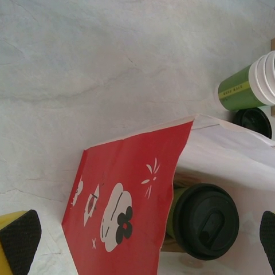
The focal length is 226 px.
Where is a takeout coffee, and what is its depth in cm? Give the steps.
Location: (206, 220)
Endpoints: (178, 197), (231, 245)
Span in pixels = sqrt((231 - 178)^2 + (245 - 197)^2) = 72 px
Physical span: about 8.4 cm
Distance = focal length * physical span / span in pixels = 226 * 8.4 / 72 = 26.4 cm
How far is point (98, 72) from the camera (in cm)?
35.3
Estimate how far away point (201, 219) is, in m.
0.255
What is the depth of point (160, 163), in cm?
11.7
